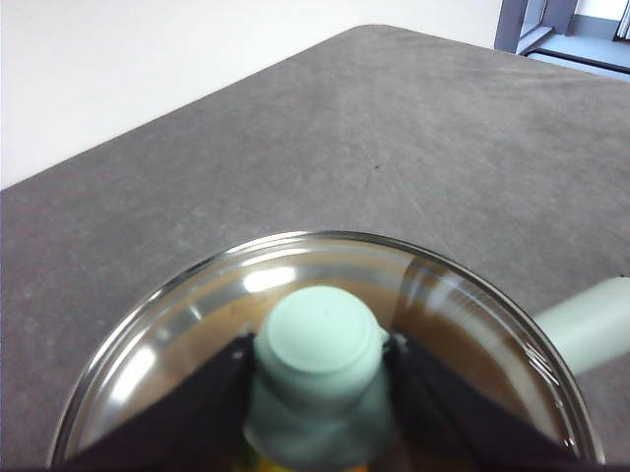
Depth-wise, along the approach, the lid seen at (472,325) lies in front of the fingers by 43 millimeters.
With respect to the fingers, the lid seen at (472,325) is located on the right.
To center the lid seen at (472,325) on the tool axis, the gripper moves 56 millimeters to the right and 20 millimeters down.
